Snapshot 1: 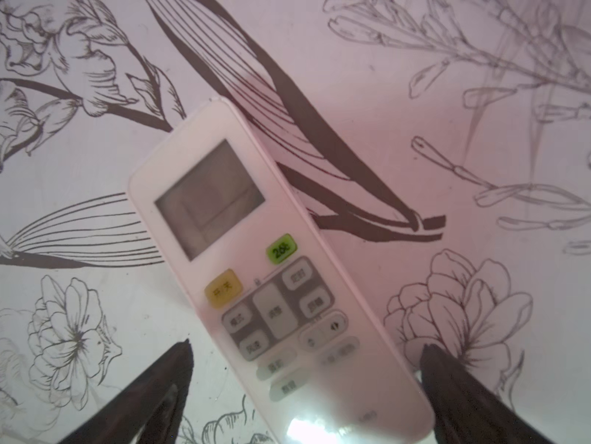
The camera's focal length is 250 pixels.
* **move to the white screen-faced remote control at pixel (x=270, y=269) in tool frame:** left: 1 cm / up: 3 cm / forward: 1 cm
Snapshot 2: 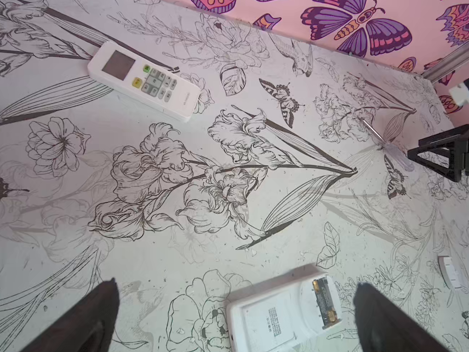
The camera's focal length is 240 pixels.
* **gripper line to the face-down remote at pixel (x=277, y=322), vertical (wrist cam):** down: 18 cm
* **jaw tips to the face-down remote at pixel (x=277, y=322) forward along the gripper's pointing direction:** 10 cm
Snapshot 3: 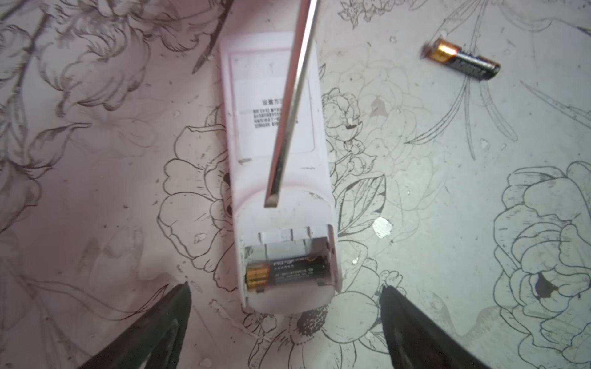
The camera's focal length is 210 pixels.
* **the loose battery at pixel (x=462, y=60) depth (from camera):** 13 cm
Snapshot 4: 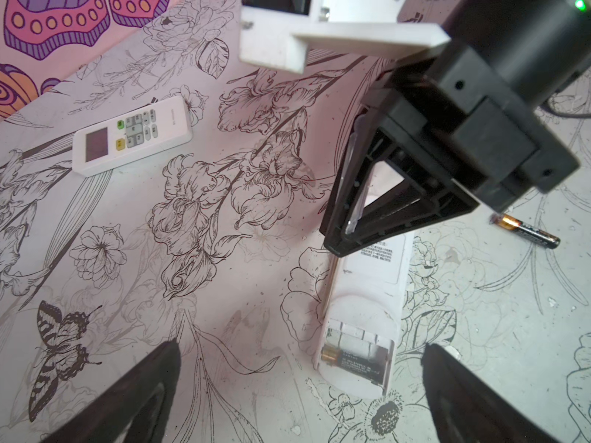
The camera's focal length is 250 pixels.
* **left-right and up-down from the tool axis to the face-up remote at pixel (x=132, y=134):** left: 18 cm / up: 4 cm
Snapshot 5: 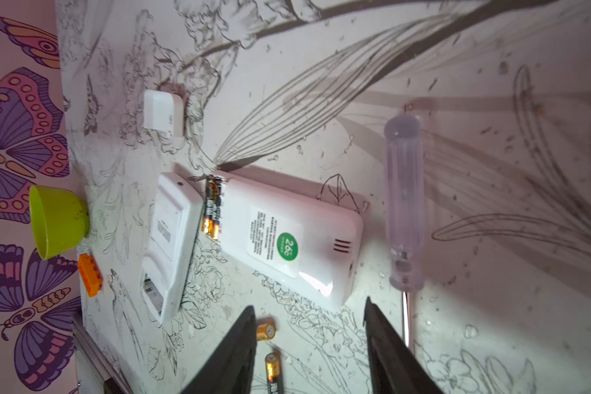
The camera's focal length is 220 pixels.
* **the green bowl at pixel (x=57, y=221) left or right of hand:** left
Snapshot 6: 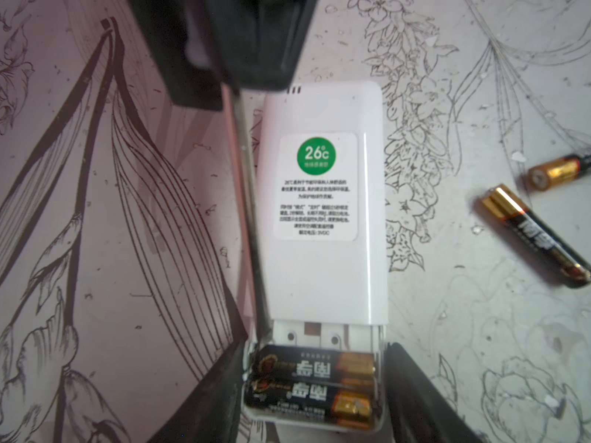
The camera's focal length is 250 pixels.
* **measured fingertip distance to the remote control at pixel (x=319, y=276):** 3 cm
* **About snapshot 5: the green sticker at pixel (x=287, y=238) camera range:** 13 cm
